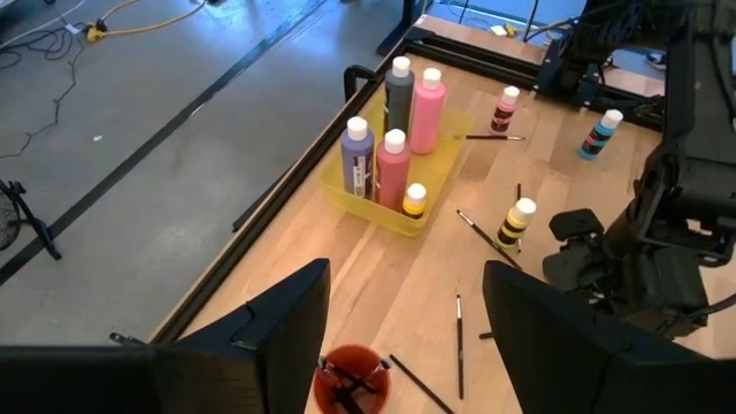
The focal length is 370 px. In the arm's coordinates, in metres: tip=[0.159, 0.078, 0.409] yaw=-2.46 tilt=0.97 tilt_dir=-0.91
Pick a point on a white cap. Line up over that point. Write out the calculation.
White cap: pixel (395, 142)
Going straight down, the gripper lands: below the image
Offset right in the image ≈ 0.028 m
Offset up in the image ≈ 0.321 m
Image right, in the arm's axes = (cos(yaw), sin(yaw)) = (cos(-2.46), sin(-2.46)) = (-0.777, -0.630)
Image up, in the arm's axes = (-sin(yaw), cos(yaw)) = (0.630, -0.777)
Move = offset right × image right + offset up × image up = 0.028 × (-0.777, -0.630) + 0.321 × (0.630, -0.777) = (0.180, -0.267) m
New position = tip + move = (0.159, 0.078) + (0.180, -0.267) = (0.339, -0.189) m
Length of the move = √(0.180² + (-0.267)²) = 0.322 m
Lined up to begin with (within 0.02 m)? 0.322 ≥ 0.02, so no
